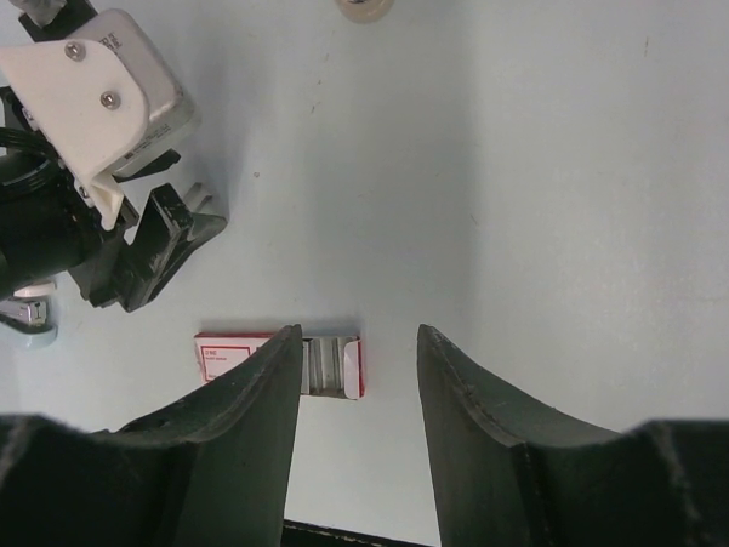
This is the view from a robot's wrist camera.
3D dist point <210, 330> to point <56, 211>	15.2cm
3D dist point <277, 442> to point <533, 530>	6.4cm
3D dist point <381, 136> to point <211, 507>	24.5cm
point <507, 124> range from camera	25.3cm
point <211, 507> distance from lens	6.2cm
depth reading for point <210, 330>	34.1cm
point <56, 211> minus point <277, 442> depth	10.2cm
